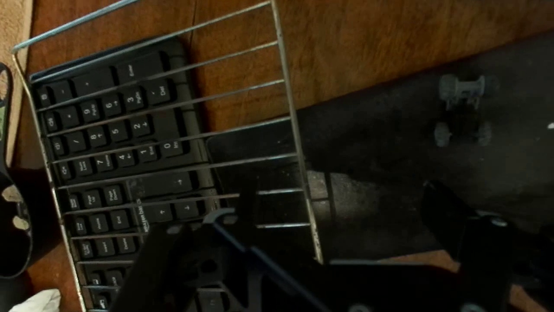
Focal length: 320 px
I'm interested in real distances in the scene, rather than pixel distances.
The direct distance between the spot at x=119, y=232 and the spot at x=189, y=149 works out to 9.0cm.
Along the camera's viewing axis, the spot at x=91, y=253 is 25.1cm out.
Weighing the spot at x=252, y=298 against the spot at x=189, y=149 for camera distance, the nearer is the spot at x=252, y=298.
